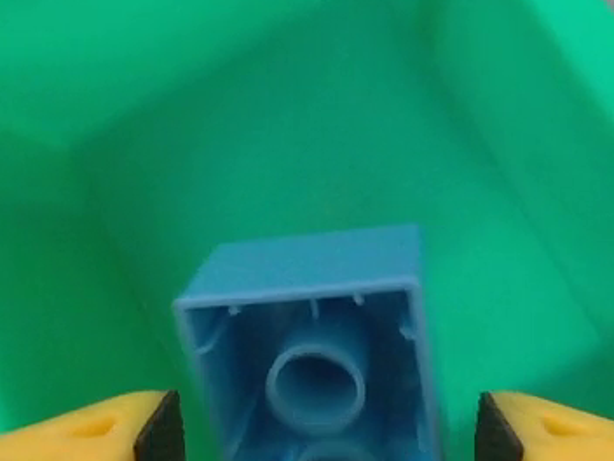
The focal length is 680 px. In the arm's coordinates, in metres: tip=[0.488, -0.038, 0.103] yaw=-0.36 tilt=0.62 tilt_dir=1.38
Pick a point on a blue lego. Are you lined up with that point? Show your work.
Blue lego: pixel (307, 407)
Going straight down, the gripper lands at: (330, 423)
Gap right in the image: about -0.003 m
Gap up in the image: about 0.002 m
Image right, in the arm's axes = (cos(yaw), sin(yaw)) = (cos(-0.36), sin(-0.36)) = (0.936, -0.352)
Image up, in the arm's axes = (-sin(yaw), cos(yaw)) = (0.352, 0.936)
Move = gap right * image right + gap up * image up = -0.003 * (0.936, -0.352) + 0.002 * (0.352, 0.936) = (-0.002, 0.003) m
Target = tip + move = (0.488, -0.038) + (-0.002, 0.003) = (0.486, -0.035) m
Length of the move = sqrt((-0.002)^2 + 0.003^2) = 0.004 m
Lined up (within 0.02 m)? 0.004 < 0.02, so yes
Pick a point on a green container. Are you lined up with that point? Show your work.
Green container: pixel (304, 14)
Going straight down, the gripper lands at: (330, 423)
Gap right in the image: about -0.016 m
Gap up in the image: about 0.088 m
Image right, in the arm's axes = (cos(yaw), sin(yaw)) = (cos(-0.36), sin(-0.36)) = (0.936, -0.352)
Image up, in the arm's axes = (-sin(yaw), cos(yaw)) = (0.352, 0.936)
Move = gap right * image right + gap up * image up = -0.016 * (0.936, -0.352) + 0.088 * (0.352, 0.936) = (0.016, 0.088) m
Target = tip + move = (0.488, -0.038) + (0.016, 0.088) = (0.504, 0.050) m
Length of the move = sqrt(0.016^2 + 0.088^2) = 0.089 m
Lined up (within 0.02 m)? 0.089 >= 0.02, so no
